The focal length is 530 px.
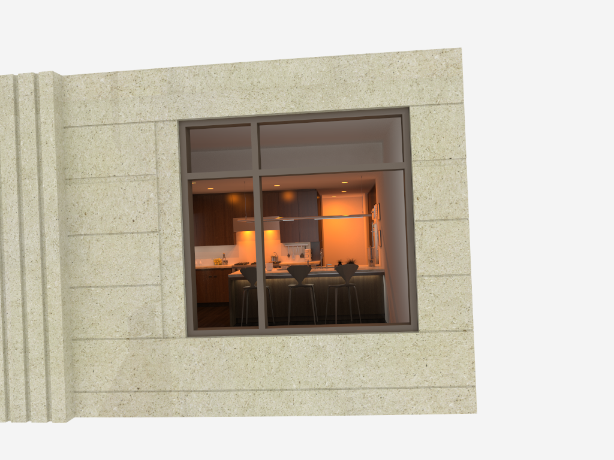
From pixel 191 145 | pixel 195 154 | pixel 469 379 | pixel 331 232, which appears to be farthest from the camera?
pixel 331 232

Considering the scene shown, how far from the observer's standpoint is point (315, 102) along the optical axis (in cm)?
521

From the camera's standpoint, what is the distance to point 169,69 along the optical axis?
5.35 metres

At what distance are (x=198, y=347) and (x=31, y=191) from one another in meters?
2.30

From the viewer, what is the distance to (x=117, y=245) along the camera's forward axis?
5404mm

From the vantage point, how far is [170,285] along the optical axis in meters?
5.37

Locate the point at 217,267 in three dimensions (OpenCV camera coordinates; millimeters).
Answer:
(-1999, 841, 11938)

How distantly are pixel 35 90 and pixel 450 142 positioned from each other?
13.7ft

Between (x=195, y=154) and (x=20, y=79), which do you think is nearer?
(x=20, y=79)

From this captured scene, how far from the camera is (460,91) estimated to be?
511 cm

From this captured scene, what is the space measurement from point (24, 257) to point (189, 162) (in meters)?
1.92

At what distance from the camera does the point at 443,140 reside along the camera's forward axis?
5116 millimetres

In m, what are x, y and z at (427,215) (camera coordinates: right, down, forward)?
(1.16, -0.14, 5.13)

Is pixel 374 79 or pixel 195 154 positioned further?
pixel 195 154

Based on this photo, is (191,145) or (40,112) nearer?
(40,112)

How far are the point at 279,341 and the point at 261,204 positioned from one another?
1.38 metres

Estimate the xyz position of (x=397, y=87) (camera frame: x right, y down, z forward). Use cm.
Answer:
(88, -138, 515)

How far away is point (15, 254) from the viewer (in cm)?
537

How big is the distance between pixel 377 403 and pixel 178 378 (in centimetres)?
199

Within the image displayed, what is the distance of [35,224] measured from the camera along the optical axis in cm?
534

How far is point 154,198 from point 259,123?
130cm

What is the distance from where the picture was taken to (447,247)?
511cm

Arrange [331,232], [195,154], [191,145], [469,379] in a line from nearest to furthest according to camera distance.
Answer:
[469,379]
[191,145]
[195,154]
[331,232]
